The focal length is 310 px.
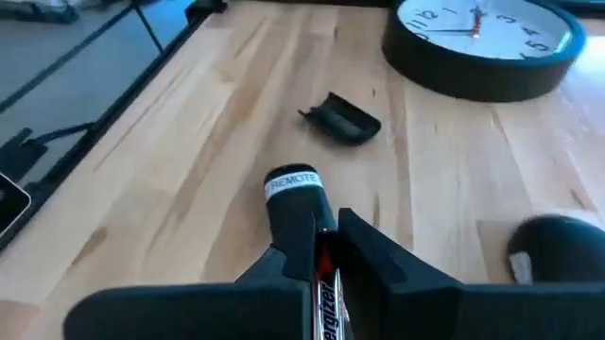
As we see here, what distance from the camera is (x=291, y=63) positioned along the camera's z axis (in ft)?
1.15

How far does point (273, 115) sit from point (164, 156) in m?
0.10

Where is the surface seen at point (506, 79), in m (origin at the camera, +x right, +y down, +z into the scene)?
(0.191, -0.085, 0.286)

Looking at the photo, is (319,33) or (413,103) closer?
(413,103)

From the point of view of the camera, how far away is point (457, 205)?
0.734ft

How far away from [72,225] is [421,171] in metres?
0.26

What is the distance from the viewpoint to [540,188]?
0.767ft

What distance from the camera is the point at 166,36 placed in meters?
0.39

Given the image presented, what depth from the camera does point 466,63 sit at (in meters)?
0.29

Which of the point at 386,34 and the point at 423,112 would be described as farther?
the point at 386,34

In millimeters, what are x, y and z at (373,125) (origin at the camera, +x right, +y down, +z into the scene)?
(61, -38, 264)

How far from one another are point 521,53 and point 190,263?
1.151 feet

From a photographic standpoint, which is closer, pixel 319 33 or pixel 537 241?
pixel 537 241

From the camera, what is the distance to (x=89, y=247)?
0.668ft

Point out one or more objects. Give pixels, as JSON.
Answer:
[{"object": "battery", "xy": [327, 301]}]

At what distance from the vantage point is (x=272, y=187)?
214 mm

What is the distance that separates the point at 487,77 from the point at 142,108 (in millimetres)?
332

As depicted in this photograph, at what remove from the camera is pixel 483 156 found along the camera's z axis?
0.26 m
